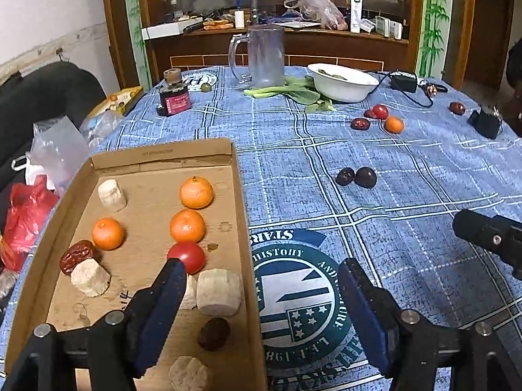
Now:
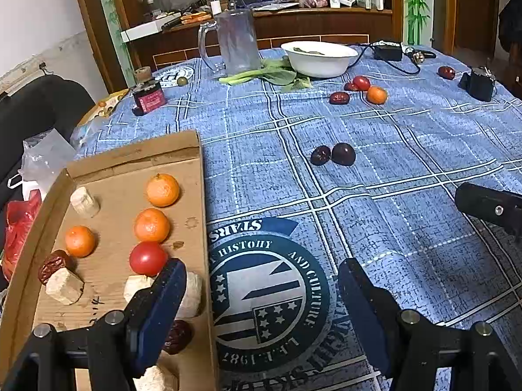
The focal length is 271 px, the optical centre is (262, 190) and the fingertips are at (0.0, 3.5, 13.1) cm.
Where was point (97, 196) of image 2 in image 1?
[124, 191]
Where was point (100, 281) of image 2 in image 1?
[129, 276]
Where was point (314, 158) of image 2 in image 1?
[339, 179]
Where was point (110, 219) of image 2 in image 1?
[138, 215]
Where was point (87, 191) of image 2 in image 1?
[117, 185]
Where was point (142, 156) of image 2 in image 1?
[172, 157]
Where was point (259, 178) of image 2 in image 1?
[289, 192]
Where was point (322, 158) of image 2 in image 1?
[347, 179]
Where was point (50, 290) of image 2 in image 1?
[77, 280]
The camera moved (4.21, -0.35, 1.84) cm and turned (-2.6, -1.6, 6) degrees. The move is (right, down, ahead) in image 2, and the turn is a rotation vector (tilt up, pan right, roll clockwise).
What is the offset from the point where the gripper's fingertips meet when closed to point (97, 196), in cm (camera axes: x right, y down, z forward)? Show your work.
In image 1: (124, 191)
Lens distortion: too large to triangulate
Depth by eye ≈ 29.8 cm
Right of the camera ≈ -20.9 cm
Down from the camera ≈ 0.8 cm
From the fingertips = (right, down, depth) − fingertips = (-20.9, 0.8, 29.8) − (0.0, 3.5, 13.1) = (-20.9, -2.7, 16.7) cm
Between the fingers? no
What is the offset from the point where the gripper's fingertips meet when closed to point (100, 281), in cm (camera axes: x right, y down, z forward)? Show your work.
In image 1: (129, 276)
Lens distortion: too large to triangulate
Depth by eye ≈ 20.7 cm
Right of the camera ≈ -14.9 cm
Down from the camera ≈ 8.4 cm
From the fingertips = (right, down, depth) − fingertips = (-14.9, 8.4, 20.7) − (0.0, 3.5, 13.1) = (-14.9, 4.9, 7.6) cm
Between the fingers? no
